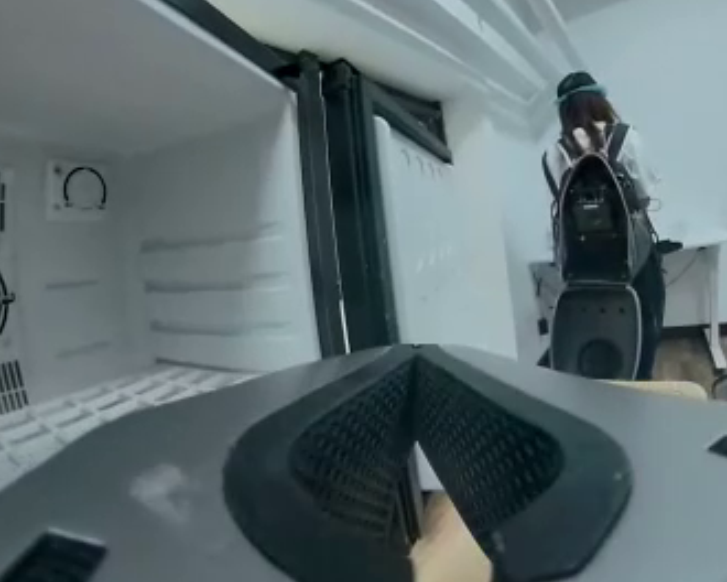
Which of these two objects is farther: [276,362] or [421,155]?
[421,155]

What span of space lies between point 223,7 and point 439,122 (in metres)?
1.31

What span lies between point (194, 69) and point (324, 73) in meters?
0.11

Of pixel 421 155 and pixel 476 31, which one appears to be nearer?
pixel 421 155

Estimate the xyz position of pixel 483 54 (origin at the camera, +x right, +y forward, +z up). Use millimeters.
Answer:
(647, 1415, 1263)

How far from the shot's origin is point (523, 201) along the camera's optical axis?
6.571 ft

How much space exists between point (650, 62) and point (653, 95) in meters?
0.24

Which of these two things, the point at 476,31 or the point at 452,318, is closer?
the point at 452,318

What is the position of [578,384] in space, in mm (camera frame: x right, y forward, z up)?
(55, 81, -28)

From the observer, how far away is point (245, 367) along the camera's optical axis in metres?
0.30

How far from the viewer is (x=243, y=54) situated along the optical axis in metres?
0.18

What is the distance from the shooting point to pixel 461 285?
57.6cm

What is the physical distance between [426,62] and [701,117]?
1.94 m

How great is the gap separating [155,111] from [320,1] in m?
0.95

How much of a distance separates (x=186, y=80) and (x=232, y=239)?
0.435 feet

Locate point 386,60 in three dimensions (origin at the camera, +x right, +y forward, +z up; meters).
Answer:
(0.078, 1.157, 0.947)

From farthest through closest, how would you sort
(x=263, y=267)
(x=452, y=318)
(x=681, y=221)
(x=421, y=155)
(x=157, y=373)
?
(x=681, y=221)
(x=452, y=318)
(x=421, y=155)
(x=157, y=373)
(x=263, y=267)

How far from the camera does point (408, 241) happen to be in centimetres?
37.0

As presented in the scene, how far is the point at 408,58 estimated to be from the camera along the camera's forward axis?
3.801 ft

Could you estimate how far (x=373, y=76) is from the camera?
1286 mm

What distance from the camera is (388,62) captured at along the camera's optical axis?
1.18 metres

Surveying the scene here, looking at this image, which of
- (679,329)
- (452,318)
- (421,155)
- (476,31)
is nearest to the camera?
(421,155)

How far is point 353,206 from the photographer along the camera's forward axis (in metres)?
0.26
